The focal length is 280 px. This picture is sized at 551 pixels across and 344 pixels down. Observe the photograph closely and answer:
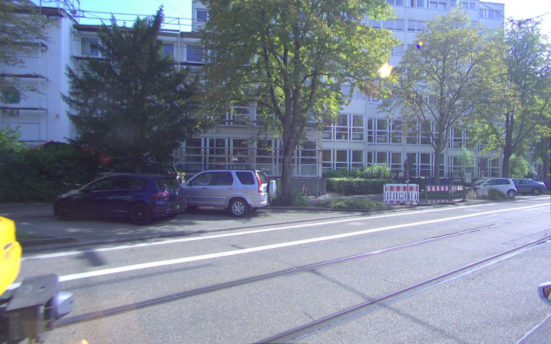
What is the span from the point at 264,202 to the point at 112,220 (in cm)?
501

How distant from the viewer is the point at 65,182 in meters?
1.54

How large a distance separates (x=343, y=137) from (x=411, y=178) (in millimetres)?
8137

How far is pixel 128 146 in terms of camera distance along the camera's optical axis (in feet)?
41.8

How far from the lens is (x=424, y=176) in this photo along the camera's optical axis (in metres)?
27.8

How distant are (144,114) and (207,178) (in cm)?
408

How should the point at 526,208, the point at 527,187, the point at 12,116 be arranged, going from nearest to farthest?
1. the point at 526,208
2. the point at 12,116
3. the point at 527,187

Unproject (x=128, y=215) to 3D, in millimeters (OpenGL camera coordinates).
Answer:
(-4391, -1168, -8339)

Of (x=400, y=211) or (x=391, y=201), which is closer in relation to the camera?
(x=400, y=211)

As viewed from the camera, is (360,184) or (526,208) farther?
(360,184)

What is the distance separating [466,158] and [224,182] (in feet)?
119

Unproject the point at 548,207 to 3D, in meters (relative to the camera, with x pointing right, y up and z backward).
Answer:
(12.30, -1.47, -12.83)

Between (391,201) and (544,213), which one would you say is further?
(391,201)

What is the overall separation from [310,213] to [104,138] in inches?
350

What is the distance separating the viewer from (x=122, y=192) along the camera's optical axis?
27.5 ft

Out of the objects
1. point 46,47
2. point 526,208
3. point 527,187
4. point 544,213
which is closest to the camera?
point 46,47

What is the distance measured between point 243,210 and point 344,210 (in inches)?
170

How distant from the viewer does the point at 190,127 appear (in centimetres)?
1267

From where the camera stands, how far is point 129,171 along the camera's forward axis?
1573 cm

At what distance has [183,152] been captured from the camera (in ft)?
71.2

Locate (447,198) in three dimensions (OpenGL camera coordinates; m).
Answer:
(10.75, -1.47, -17.86)

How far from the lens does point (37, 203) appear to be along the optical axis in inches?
459

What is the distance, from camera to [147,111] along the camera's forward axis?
12.0m
